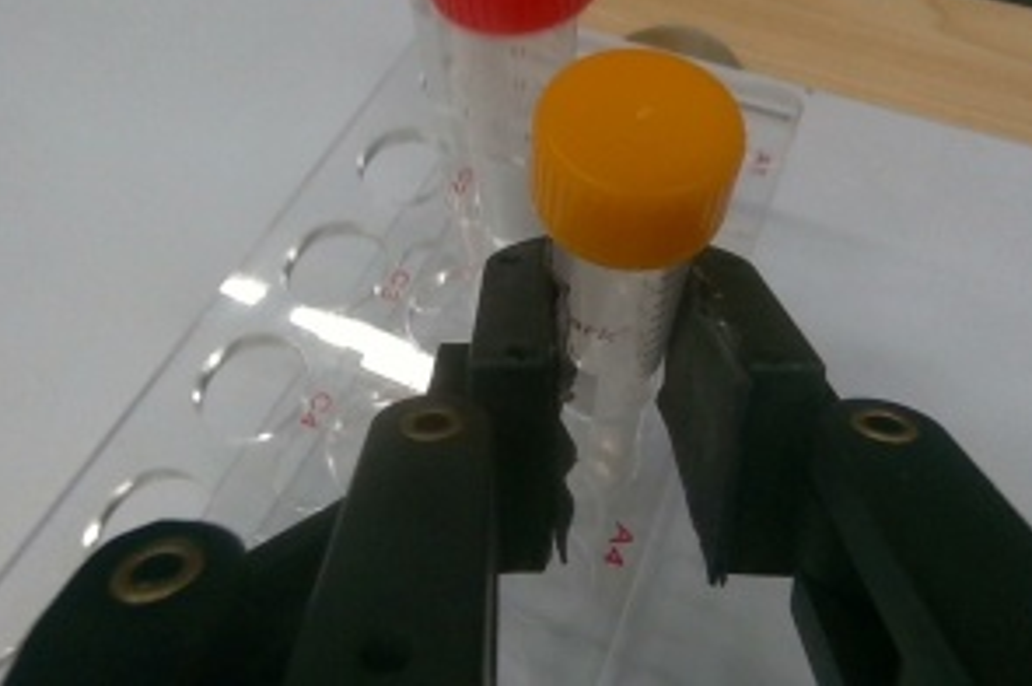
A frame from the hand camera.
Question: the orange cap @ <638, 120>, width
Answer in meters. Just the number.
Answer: 0.016

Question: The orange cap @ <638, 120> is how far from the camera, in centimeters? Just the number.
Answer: 6.2

